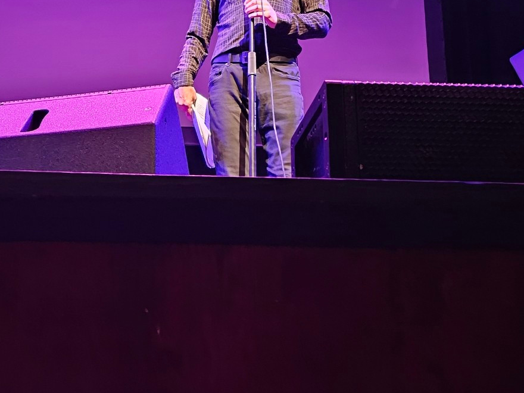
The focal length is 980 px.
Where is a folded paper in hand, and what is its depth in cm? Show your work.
Pixel: (203, 128)
Endpoints: (197, 93), (209, 166)
Apparent size = √((209 - 197)² + (166 - 93)²) = 74 px
Real size ≈ 30.8 cm
Depth = focal length × real size / apparent size = 980 × 30.8 / 74 = 407.9 cm
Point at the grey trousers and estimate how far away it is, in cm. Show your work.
Pixel: (268, 116)
Endpoints: (240, 174), (264, 64)
Apparent size = √((264 - 240)² + (174 - 64)²) = 113 px
Real size ≈ 49.3 cm
Depth = focal length × real size / apparent size = 980 × 49.3 / 113 = 427.6 cm
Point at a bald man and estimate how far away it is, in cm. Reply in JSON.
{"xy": [275, 30], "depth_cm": 415.9}
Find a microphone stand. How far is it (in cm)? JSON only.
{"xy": [250, 65], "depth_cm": 366.0}
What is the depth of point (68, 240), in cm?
195.1
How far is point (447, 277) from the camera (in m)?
1.96
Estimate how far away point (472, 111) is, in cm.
205.3
